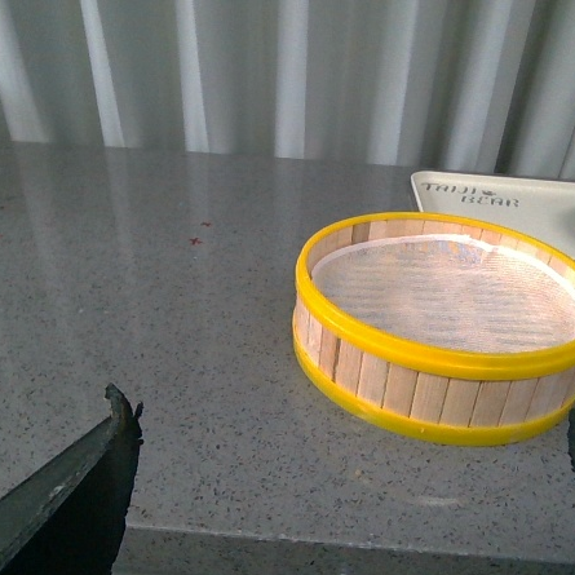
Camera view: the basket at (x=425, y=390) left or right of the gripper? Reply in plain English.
Relative to the end effector, the basket at (x=425, y=390) falls on the right.
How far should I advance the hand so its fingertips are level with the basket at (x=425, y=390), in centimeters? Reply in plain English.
Depth-wise, along the approach, the basket at (x=425, y=390) lies in front of the fingers by 16cm.
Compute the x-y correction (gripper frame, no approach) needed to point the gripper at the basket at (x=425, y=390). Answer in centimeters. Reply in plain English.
The sideways and vertical offset from the gripper's axis to the basket at (x=425, y=390) is 6cm right and 12cm down.
